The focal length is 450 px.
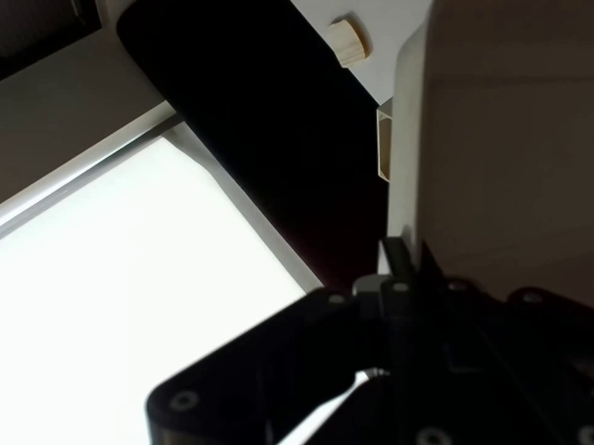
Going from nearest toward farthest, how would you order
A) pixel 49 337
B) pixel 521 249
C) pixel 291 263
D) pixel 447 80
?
pixel 447 80, pixel 521 249, pixel 49 337, pixel 291 263

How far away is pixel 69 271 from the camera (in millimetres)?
1135

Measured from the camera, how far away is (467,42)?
7.24 inches

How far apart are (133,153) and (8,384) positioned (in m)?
0.62

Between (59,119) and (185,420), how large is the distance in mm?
1234

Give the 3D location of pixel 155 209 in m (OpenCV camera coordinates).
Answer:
(-0.373, -0.033, 1.222)

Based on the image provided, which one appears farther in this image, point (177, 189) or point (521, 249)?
point (177, 189)

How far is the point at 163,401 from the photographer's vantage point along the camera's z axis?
8.6 cm

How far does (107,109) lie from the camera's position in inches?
46.60

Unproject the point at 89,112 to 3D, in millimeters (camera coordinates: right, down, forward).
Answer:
(-520, -278, 1169)

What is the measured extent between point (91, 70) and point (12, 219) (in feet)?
1.39

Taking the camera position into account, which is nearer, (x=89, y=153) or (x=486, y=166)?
(x=486, y=166)

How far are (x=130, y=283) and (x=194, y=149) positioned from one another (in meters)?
0.40

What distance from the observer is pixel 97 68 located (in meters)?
1.21

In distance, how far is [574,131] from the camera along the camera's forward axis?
223mm

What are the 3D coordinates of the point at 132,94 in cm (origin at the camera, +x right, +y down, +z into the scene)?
(-42.9, -33.5, 121.4)

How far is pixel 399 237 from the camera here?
164 mm

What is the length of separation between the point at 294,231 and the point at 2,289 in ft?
2.29

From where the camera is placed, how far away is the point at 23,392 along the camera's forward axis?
1065 millimetres

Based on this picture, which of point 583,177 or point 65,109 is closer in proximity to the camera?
point 583,177

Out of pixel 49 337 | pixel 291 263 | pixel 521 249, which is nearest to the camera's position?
pixel 521 249

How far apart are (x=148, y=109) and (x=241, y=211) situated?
35.9cm

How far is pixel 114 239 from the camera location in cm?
117.8
